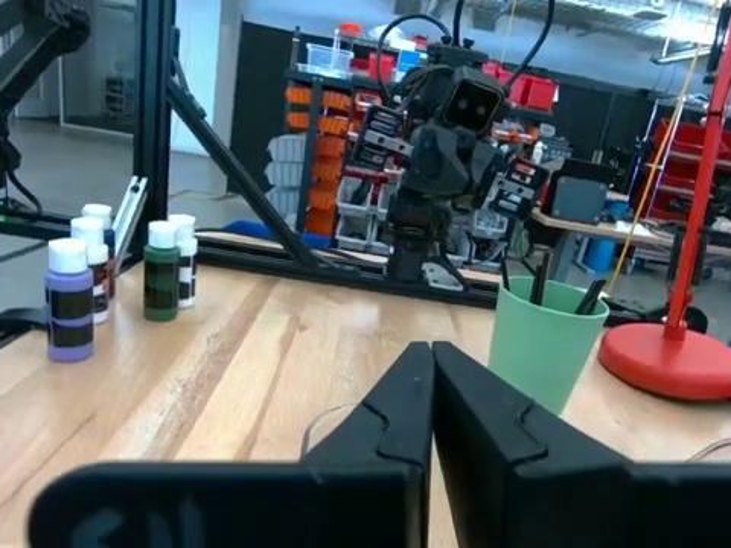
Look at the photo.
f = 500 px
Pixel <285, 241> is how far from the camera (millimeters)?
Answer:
About 673 millimeters
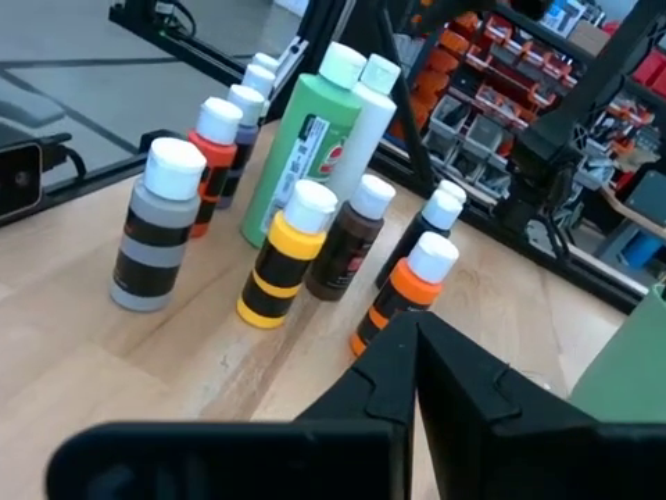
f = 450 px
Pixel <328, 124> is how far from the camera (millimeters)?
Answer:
About 310 millimeters
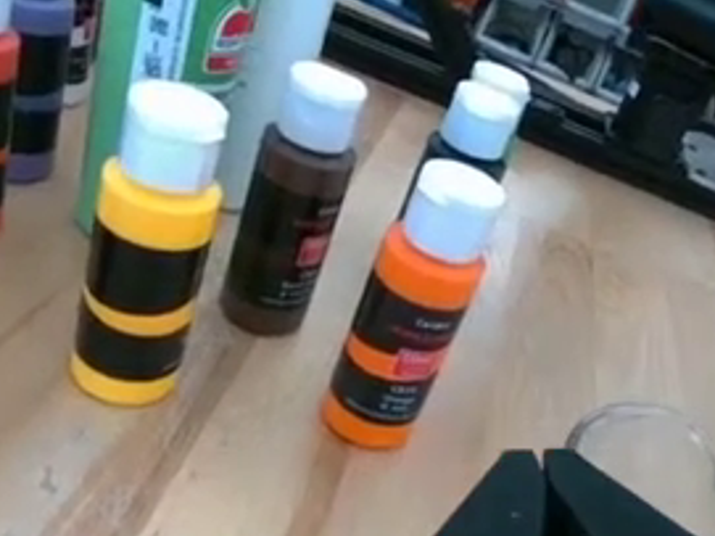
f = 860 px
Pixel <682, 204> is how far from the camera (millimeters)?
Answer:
About 596 millimeters
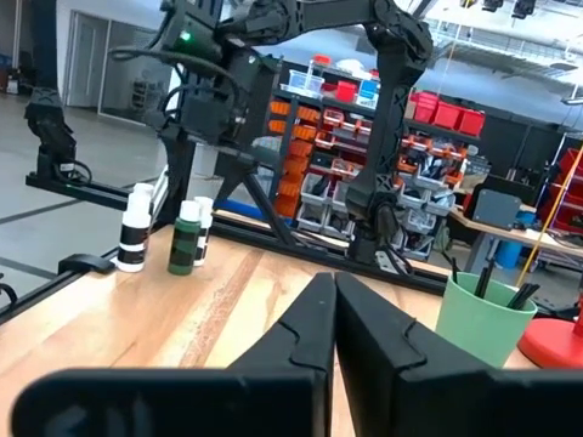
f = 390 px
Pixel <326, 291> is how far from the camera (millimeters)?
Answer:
About 90 millimeters
